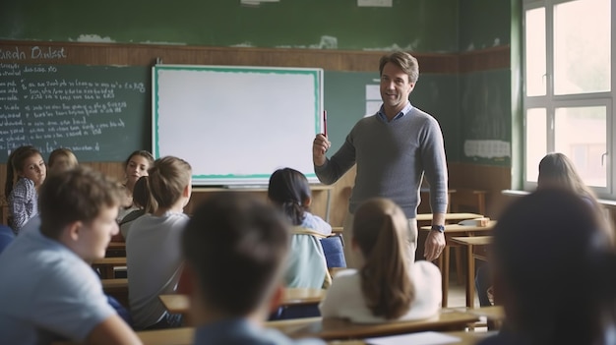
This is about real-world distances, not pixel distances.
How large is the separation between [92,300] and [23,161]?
3.31 m

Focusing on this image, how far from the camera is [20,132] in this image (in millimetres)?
6660

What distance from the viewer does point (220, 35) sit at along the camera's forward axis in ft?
23.5

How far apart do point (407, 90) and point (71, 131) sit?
375 cm

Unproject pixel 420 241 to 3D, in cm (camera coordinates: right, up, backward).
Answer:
(105, -64, -752)

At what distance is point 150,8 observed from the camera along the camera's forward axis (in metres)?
6.94

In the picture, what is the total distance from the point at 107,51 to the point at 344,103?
7.21ft

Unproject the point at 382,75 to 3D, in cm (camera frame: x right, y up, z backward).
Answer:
(37, 48, -399)

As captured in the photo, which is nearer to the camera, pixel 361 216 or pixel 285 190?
pixel 361 216

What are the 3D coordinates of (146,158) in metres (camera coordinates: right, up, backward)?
(-1.06, 0.09, -5.27)

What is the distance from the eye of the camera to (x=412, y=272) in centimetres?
246

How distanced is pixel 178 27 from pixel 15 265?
17.1 feet

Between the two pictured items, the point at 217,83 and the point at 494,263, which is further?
the point at 217,83

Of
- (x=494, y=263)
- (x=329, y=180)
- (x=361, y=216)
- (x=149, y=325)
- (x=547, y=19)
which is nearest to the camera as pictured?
(x=494, y=263)

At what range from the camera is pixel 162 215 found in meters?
3.23

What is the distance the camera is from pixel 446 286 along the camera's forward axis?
5824 millimetres

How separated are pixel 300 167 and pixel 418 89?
1.43 meters

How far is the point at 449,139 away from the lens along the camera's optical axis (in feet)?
25.9

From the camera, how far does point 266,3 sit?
7.24 metres

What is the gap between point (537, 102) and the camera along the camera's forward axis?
6938mm

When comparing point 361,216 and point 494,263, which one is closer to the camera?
point 494,263

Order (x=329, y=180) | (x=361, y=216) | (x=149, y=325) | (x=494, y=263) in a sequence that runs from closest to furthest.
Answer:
(x=494, y=263), (x=361, y=216), (x=149, y=325), (x=329, y=180)

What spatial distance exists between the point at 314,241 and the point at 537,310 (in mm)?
2106
